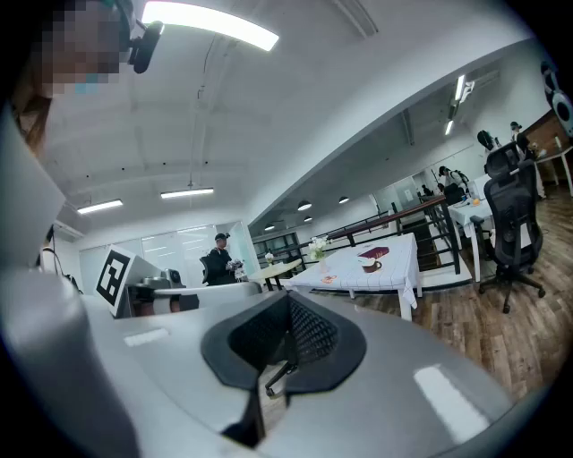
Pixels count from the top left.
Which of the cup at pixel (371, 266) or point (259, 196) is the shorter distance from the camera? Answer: cup at pixel (371, 266)
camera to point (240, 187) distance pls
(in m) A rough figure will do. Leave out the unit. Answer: 4.5
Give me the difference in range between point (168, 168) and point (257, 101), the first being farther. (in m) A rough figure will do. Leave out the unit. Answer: 0.5
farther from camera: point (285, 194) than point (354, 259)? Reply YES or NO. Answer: YES
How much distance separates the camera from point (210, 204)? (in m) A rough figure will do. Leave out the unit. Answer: 3.9
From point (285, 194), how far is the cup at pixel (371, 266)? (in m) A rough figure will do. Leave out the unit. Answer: 2.5
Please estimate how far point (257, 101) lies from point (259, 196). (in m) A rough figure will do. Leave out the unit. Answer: 2.3
